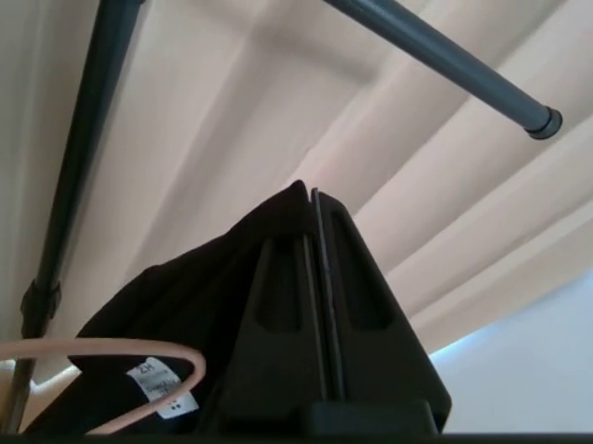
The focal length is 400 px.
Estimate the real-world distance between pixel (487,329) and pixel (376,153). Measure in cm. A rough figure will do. Best guess: 73 centimetres.
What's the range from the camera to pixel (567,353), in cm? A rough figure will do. Approximately 91 centimetres.
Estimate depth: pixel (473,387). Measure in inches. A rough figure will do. 42 inches or so.
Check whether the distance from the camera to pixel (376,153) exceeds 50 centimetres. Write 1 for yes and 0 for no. 1
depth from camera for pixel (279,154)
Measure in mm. That's 565 millimetres.
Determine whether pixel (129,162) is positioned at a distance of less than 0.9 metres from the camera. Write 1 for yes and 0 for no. 1
